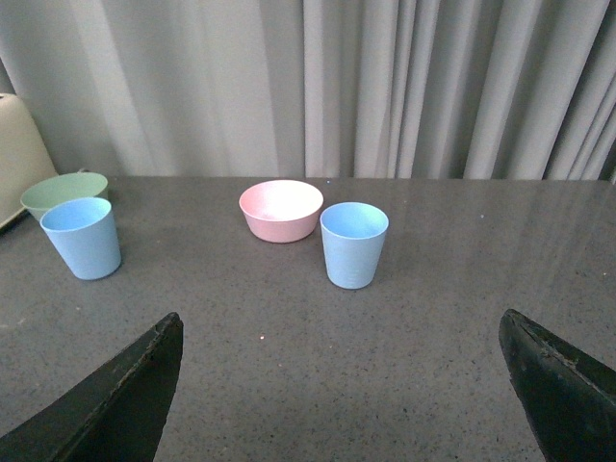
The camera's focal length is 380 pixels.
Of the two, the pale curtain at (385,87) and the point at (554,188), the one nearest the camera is the pale curtain at (385,87).
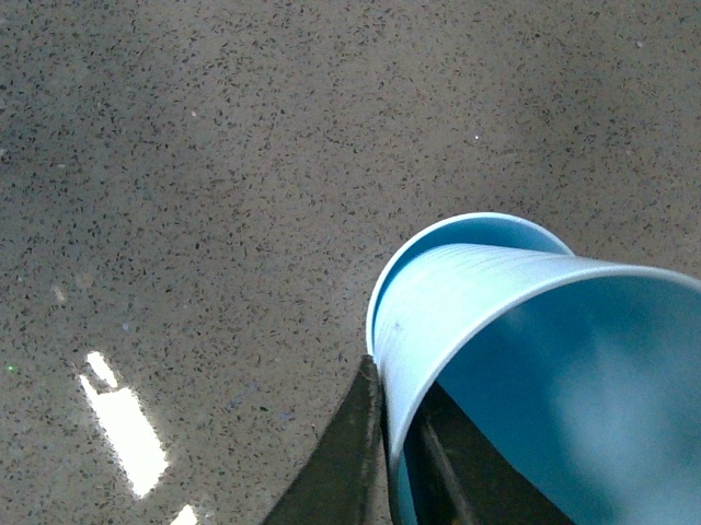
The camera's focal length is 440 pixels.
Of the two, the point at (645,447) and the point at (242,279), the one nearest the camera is the point at (645,447).
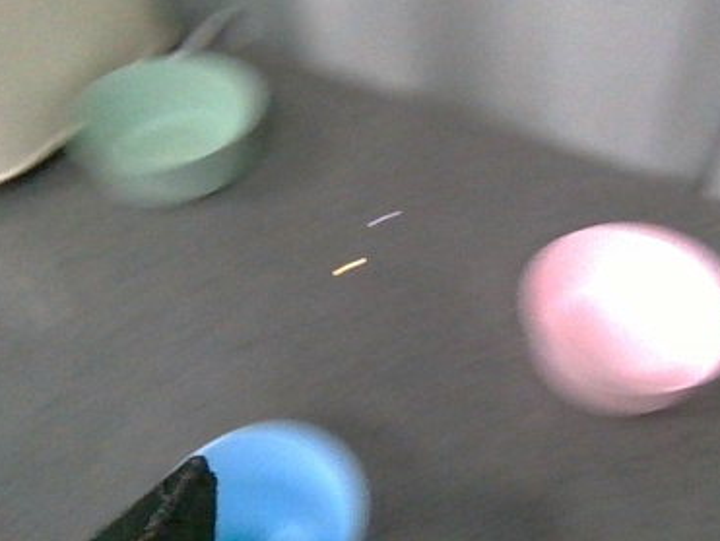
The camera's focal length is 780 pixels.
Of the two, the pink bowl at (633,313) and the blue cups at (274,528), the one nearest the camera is the blue cups.
